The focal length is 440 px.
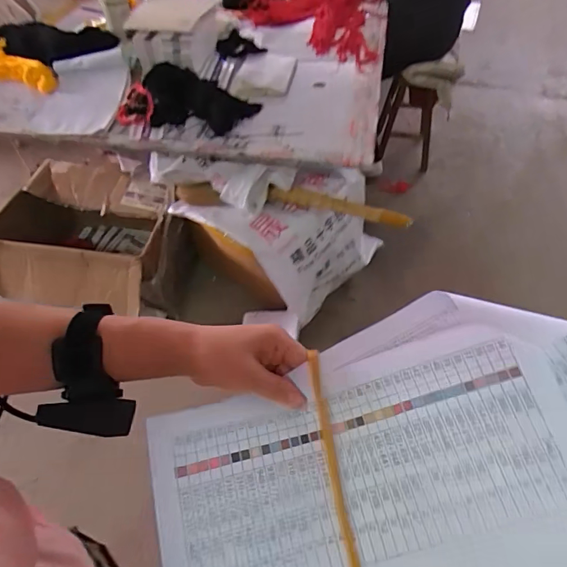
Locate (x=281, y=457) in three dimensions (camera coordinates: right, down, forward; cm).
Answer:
(-0.1, 13.1, 33.9)

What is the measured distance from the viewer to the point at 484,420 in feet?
0.999

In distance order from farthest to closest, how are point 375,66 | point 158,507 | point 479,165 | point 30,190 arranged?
point 479,165, point 30,190, point 375,66, point 158,507

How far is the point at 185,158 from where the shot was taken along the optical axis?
118.5 centimetres

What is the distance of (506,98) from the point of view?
2.222m

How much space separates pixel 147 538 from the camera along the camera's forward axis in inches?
42.16

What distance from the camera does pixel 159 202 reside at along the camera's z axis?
1509 millimetres

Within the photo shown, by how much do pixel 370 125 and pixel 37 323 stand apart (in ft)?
3.340

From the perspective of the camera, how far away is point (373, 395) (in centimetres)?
33.7

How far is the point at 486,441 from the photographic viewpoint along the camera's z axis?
30.3 centimetres

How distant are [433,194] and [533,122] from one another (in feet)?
2.099

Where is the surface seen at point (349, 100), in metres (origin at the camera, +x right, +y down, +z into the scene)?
(0.191, -0.531, 1.255)

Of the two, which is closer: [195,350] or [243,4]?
[195,350]

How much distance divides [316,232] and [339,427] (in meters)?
0.959

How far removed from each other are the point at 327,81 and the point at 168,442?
1.218 m

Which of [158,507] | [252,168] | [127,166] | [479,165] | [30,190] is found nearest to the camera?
[158,507]

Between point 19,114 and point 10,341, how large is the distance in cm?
108.6

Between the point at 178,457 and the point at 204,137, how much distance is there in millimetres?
958

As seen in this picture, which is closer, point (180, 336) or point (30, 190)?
point (180, 336)

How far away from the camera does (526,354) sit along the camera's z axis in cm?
29.1

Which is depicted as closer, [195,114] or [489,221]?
[195,114]

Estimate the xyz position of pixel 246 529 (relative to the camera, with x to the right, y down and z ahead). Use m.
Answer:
(-0.025, 0.172, 0.319)

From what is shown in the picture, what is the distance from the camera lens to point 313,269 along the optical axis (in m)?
1.310
